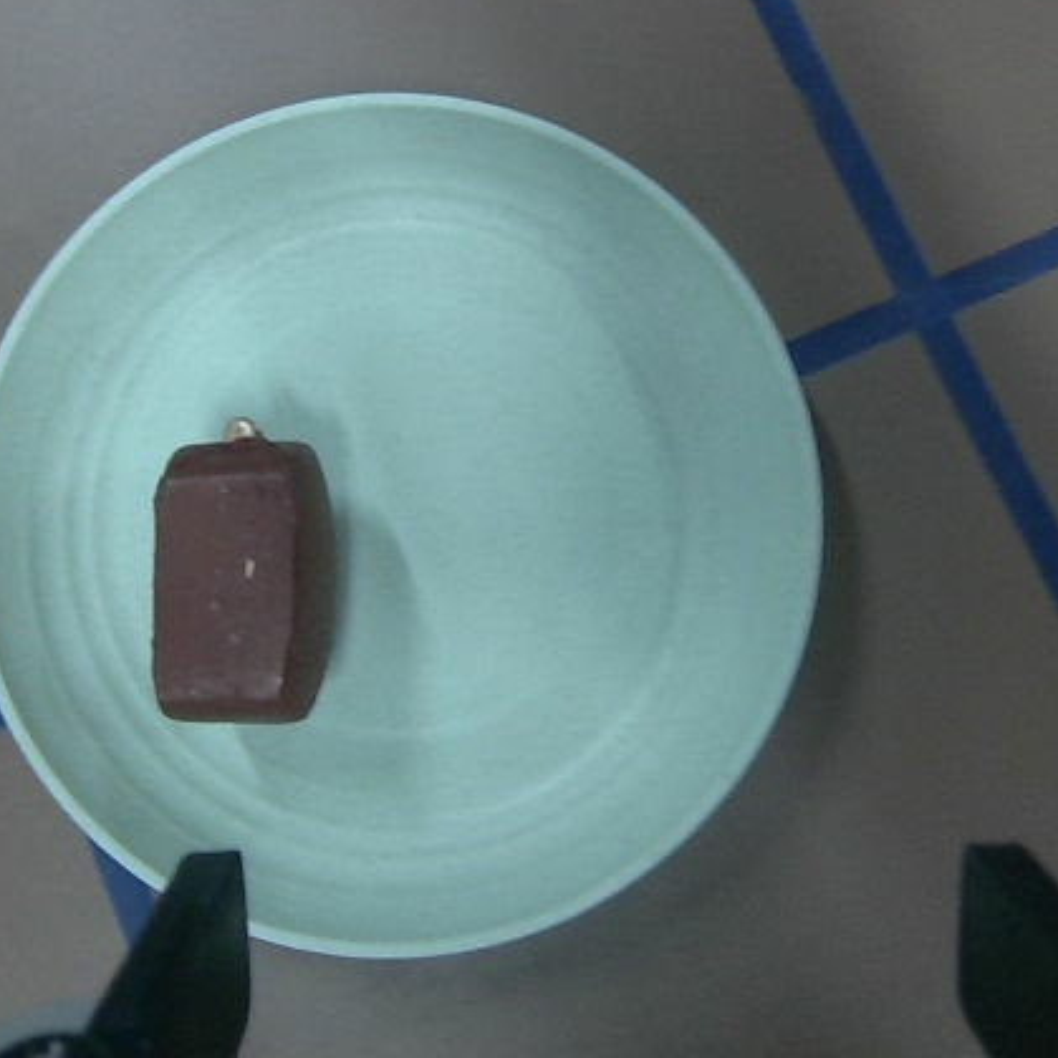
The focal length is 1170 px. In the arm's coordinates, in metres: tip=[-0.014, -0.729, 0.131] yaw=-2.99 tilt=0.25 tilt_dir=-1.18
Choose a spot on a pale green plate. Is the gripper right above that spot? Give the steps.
Pale green plate: at (539, 382)
Going straight down, the gripper lands at: (587, 765)
Error right in the picture ≈ -0.010 m
Error up in the picture ≈ 0.093 m
Picture right, in the arm's axes = (cos(yaw), sin(yaw)) = (cos(-2.99), sin(-2.99)) = (-0.989, -0.151)
Picture up, in the arm's axes = (-sin(yaw), cos(yaw)) = (0.151, -0.989)
Move = error right × picture right + error up × picture up = -0.010 × (-0.989, -0.151) + 0.093 × (0.151, -0.989) = (0.024, -0.090) m
New position = tip + move = (-0.014, -0.729) + (0.024, -0.090) = (0.010, -0.819) m
Length of the move = √(0.024² + (-0.090)²) = 0.093 m
Lined up (within 0.02 m)? 0.093 ≥ 0.02, so no
